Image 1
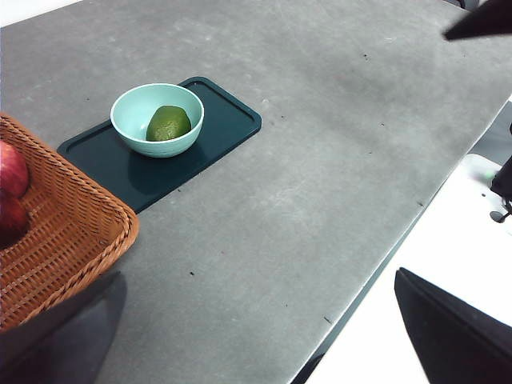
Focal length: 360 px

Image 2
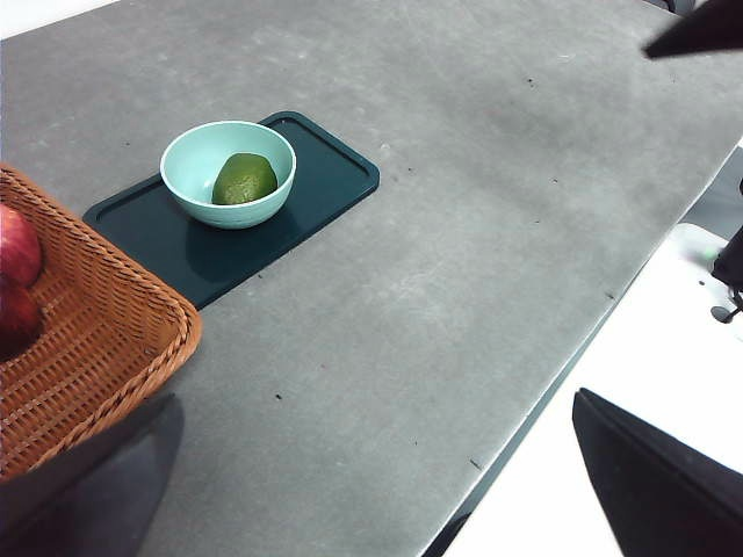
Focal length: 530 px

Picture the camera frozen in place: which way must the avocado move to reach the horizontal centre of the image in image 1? right
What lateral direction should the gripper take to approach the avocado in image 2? left
